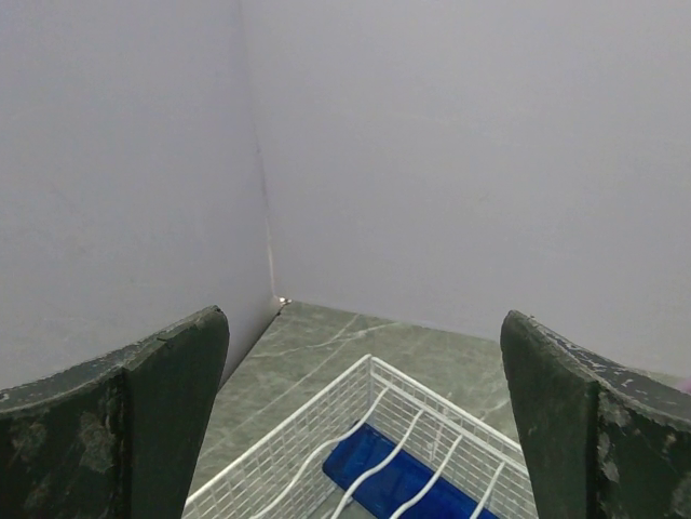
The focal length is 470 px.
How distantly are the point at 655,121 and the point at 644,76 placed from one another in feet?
0.166

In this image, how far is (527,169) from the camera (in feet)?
1.797

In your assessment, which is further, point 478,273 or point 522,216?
point 478,273

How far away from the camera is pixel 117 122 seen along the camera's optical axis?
432 mm

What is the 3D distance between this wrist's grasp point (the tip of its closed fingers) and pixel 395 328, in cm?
56.4

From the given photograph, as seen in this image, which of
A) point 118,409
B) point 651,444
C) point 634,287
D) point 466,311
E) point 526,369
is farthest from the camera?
point 466,311

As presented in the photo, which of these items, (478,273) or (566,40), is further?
(478,273)

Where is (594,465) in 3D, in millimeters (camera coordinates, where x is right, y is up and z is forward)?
(46, -38, 82)

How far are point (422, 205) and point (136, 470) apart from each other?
557mm

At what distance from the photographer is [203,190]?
56.5 centimetres

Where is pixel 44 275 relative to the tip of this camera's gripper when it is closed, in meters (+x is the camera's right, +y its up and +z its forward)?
(-0.244, 0.006, 0.237)

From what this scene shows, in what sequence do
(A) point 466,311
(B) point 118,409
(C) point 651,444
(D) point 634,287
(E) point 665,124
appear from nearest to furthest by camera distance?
(C) point 651,444, (B) point 118,409, (E) point 665,124, (D) point 634,287, (A) point 466,311

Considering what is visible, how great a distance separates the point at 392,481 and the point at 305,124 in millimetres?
449

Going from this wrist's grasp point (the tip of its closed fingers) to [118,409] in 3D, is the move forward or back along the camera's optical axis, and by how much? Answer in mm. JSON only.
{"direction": "back", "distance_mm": 60}

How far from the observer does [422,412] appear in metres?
0.407

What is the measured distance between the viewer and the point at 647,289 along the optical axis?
558 millimetres

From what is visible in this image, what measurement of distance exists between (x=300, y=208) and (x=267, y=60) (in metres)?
0.204

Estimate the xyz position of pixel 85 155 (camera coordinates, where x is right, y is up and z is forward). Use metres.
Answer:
(-0.217, 0.087, 0.407)

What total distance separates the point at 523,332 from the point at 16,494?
110 millimetres

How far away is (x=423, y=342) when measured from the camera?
67.2 cm

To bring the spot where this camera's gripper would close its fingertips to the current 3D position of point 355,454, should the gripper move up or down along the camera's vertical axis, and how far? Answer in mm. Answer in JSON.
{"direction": "down", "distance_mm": 161}

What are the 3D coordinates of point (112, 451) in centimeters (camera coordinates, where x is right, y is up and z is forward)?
(-4.2, -3.5, 8.8)

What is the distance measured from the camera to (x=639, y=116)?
47.7cm

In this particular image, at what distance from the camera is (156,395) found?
0.340ft

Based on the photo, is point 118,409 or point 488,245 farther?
point 488,245

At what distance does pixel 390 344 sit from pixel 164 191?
0.361m

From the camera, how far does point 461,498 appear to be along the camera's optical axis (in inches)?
14.42
